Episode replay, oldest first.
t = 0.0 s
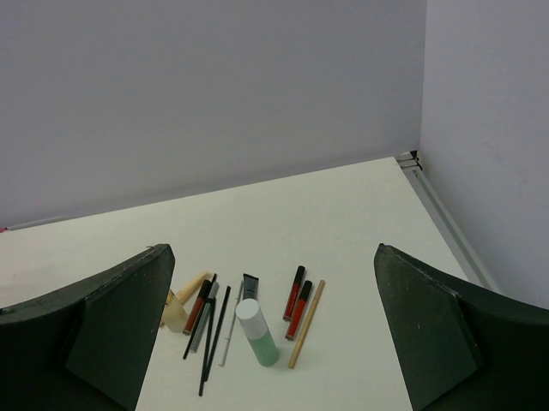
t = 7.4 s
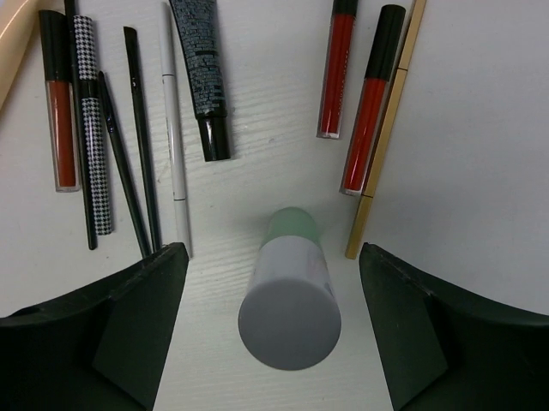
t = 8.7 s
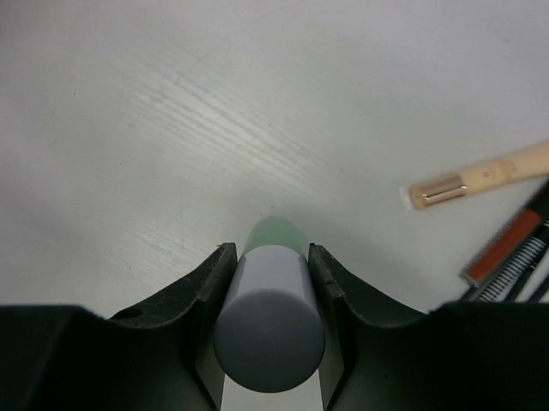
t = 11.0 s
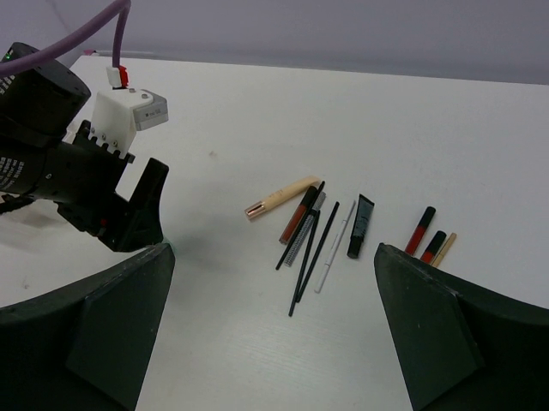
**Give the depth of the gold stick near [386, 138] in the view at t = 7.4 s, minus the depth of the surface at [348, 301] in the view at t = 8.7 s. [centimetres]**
11

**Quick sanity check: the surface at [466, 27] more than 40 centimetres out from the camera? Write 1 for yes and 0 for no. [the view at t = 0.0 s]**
1

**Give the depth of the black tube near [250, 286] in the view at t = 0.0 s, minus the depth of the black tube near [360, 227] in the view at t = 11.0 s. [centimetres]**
11

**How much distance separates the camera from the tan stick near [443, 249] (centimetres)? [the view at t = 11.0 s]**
44

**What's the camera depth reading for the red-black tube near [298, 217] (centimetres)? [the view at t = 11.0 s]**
49

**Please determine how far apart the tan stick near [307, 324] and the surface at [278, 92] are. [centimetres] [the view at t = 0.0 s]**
48

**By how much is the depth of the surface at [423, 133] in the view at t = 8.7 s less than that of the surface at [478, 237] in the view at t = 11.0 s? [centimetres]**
22

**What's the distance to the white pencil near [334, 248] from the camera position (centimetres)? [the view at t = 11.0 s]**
46

